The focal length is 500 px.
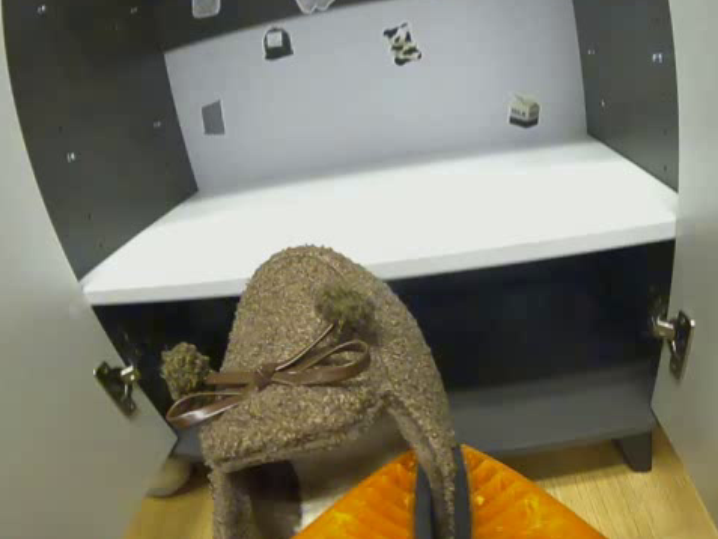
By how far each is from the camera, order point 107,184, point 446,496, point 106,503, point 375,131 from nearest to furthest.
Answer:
point 446,496 → point 106,503 → point 107,184 → point 375,131

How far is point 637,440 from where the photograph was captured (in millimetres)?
459

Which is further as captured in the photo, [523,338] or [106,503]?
[523,338]

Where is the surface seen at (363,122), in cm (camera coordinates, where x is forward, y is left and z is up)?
(55.6, -0.2, 19.9)

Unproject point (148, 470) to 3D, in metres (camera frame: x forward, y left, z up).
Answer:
(0.431, 0.227, -0.240)

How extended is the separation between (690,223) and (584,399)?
27.2cm

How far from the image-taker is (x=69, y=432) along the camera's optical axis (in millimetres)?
341

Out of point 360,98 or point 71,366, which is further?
point 360,98

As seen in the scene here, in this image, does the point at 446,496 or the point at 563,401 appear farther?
the point at 563,401

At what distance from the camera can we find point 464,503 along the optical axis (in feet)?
0.35

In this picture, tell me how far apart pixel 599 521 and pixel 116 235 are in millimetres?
656

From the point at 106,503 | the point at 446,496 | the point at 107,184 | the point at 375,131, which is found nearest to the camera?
the point at 446,496

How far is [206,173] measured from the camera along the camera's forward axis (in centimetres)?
62.1

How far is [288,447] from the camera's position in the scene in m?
0.12

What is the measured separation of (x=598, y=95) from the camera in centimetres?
44.5

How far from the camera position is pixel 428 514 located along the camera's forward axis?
10.6cm

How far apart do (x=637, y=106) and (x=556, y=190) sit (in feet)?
0.39

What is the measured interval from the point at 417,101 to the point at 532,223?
0.911 ft

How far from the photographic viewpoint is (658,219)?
29.6 centimetres

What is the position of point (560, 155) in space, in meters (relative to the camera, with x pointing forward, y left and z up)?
(0.462, -0.211, 0.135)

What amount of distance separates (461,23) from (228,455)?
53.3 cm

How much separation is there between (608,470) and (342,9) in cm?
71.4

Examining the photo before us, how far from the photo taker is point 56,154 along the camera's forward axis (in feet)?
1.23
